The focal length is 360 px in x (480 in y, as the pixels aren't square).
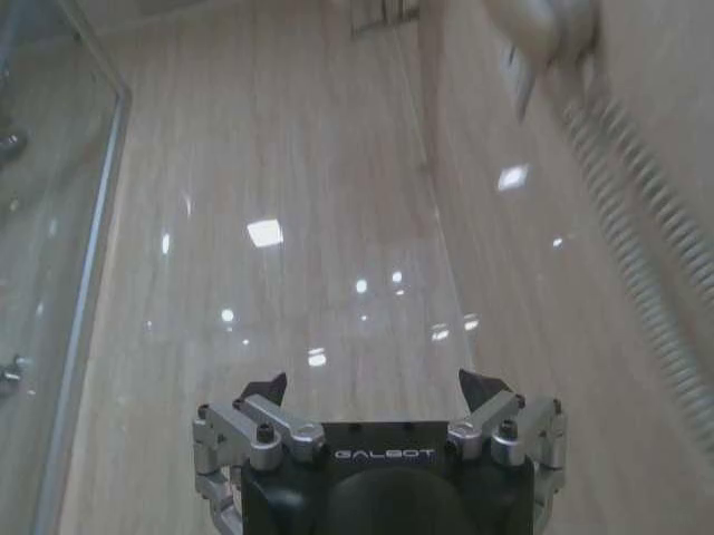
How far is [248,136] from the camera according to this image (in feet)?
4.074

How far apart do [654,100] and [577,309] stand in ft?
0.638

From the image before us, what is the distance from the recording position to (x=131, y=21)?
4.667 ft

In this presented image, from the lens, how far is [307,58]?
1.358 meters

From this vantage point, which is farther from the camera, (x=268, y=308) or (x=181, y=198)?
(x=181, y=198)

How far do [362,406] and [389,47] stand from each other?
0.992 m

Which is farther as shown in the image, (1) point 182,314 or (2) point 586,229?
(1) point 182,314

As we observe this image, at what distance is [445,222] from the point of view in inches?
39.55

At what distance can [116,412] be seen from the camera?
94.1 cm

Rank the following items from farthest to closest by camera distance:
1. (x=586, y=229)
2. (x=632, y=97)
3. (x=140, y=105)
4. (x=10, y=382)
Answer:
1. (x=140, y=105)
2. (x=10, y=382)
3. (x=586, y=229)
4. (x=632, y=97)

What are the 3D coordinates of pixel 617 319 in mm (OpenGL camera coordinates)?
(247, -34, -343)

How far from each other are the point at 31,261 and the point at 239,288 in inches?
26.37

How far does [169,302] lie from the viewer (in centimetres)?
104.0

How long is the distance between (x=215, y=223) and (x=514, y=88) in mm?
920

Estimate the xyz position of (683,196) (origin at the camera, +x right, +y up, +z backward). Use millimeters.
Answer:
(227, 40, -250)

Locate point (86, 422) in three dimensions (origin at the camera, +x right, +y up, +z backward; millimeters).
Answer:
(-720, -297, -940)

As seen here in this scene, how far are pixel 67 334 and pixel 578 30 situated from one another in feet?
4.137

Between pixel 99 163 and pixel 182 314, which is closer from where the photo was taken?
pixel 182 314

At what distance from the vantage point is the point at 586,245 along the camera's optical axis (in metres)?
0.377

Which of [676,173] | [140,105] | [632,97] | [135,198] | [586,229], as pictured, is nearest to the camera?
[676,173]

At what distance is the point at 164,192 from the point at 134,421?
0.554 metres

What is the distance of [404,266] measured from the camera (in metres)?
1.023

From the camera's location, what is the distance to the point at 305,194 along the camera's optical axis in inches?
44.83
